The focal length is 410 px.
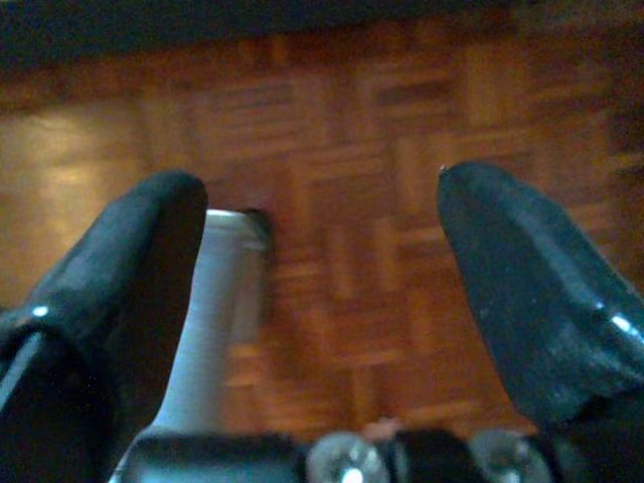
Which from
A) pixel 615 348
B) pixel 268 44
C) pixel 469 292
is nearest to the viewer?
pixel 615 348

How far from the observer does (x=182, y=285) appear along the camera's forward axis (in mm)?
80

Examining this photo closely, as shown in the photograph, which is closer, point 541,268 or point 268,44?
point 541,268

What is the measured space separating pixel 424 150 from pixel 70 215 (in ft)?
1.838

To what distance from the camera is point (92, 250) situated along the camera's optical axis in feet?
0.197

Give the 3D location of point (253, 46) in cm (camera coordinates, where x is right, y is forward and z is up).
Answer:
(-9.7, 59.3, 27.6)

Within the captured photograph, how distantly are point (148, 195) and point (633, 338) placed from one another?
76 millimetres

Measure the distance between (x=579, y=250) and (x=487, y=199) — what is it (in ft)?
0.063

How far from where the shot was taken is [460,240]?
3.44 inches

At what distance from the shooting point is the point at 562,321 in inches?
2.31

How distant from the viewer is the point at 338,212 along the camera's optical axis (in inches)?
25.46

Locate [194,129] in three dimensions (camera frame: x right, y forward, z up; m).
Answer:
(-0.188, 0.614, 0.161)

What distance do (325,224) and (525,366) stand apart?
0.585 m

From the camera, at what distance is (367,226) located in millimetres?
652

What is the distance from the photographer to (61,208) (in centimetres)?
63.8

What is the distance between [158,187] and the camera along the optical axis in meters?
0.077

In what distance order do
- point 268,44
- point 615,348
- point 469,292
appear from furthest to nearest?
point 268,44 → point 469,292 → point 615,348

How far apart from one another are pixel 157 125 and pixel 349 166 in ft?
0.968

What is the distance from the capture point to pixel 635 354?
0.169 feet

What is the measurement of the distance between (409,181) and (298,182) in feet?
0.569

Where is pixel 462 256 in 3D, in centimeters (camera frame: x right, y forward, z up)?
(3.0, 8.7, -0.4)

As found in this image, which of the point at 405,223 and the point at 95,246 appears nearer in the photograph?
the point at 95,246

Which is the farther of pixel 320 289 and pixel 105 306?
pixel 320 289
